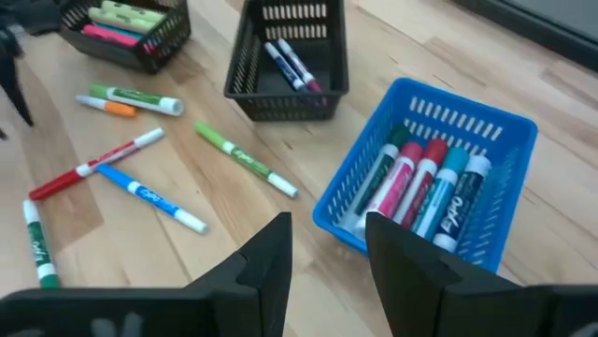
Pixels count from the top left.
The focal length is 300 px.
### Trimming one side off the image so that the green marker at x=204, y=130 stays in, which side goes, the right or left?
Right

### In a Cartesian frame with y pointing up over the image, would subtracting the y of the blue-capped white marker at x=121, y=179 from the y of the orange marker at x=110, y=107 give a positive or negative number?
Positive

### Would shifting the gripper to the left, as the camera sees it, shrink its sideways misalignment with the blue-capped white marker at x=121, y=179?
Yes

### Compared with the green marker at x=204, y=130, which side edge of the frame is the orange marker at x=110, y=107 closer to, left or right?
Left

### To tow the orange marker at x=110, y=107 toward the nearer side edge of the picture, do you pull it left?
Yes

